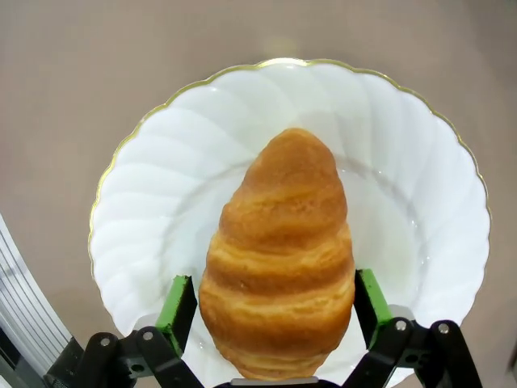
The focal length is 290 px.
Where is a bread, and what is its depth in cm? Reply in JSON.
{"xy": [279, 243], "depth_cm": 10.1}
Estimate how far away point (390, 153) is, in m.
0.117
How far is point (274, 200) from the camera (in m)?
0.101
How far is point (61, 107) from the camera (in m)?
0.128
